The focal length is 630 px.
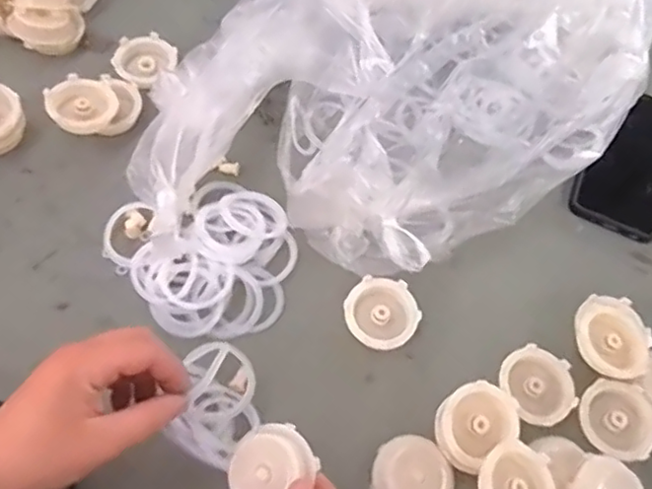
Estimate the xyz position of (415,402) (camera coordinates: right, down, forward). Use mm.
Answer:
(66, 115, 465)

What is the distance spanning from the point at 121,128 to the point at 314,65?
6.77 inches

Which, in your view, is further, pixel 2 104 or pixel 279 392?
pixel 2 104

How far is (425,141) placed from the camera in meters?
0.442

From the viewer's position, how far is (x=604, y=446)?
0.442 m

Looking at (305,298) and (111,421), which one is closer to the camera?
(111,421)

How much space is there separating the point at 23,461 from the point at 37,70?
367mm

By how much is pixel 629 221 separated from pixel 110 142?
0.449 m

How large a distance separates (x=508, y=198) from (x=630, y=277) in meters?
0.121

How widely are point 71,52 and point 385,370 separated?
0.399 metres

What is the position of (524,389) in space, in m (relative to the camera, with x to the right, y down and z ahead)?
(0.144, 0.105, 0.460)

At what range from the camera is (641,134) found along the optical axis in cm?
56.8

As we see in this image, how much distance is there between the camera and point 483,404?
0.426m

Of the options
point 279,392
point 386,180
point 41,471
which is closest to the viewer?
point 41,471

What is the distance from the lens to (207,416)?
41.8 centimetres

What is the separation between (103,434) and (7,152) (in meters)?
0.284

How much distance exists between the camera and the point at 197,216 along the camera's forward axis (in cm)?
49.4

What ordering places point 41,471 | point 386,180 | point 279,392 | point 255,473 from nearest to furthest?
1. point 41,471
2. point 255,473
3. point 386,180
4. point 279,392

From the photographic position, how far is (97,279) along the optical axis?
0.479m

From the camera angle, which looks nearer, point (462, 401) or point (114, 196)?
point (462, 401)

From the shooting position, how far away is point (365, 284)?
479 millimetres

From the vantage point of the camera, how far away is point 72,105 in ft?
1.680

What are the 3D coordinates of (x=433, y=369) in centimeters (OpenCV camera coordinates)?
(8.1, 9.3, 47.4)
